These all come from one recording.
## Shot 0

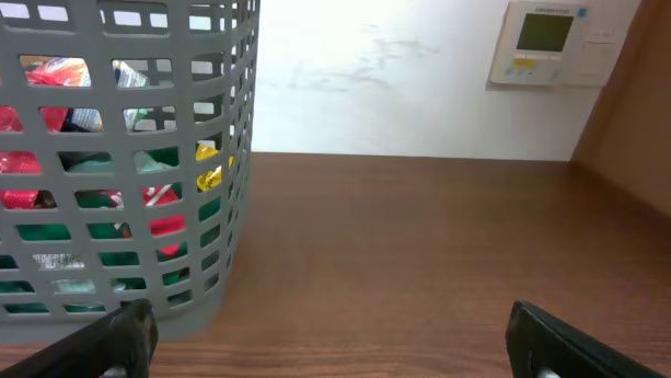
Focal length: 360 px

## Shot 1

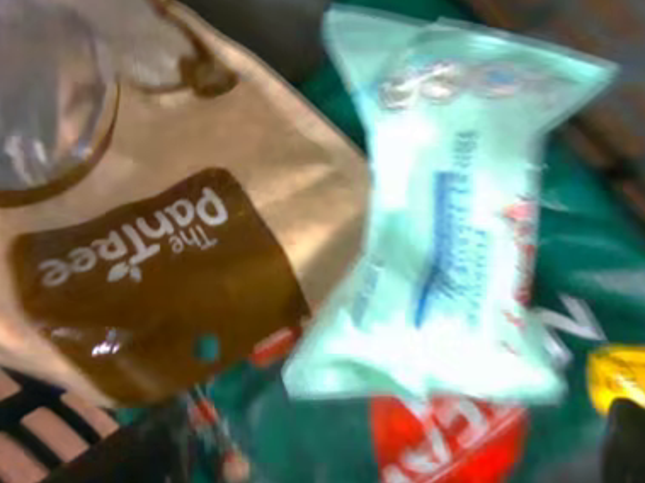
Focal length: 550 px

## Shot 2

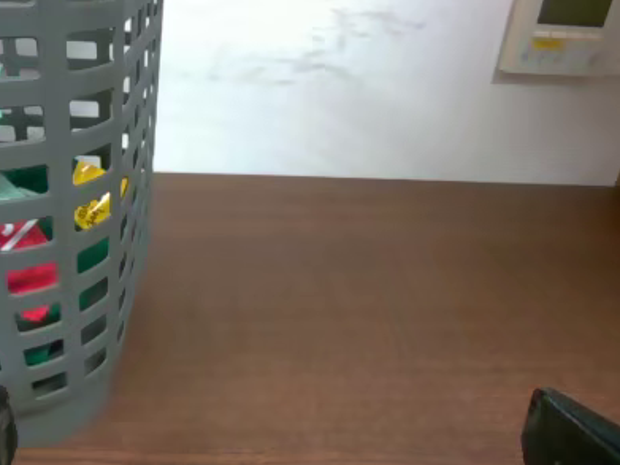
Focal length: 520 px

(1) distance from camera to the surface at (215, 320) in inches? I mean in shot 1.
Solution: 7.2
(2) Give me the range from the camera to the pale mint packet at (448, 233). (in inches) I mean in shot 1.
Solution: 6.2
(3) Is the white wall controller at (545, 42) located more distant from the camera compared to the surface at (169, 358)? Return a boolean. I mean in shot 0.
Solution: true
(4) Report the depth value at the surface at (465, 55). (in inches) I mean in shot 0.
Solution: 22.4
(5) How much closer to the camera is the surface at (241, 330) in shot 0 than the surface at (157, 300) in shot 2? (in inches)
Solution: 3.9
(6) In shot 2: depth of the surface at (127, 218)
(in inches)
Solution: 10.2
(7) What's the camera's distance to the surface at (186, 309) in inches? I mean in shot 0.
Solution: 10.5
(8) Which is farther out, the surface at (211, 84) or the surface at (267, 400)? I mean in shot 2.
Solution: surface at (211, 84)
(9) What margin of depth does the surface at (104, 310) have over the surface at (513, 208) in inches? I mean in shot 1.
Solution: 1.1
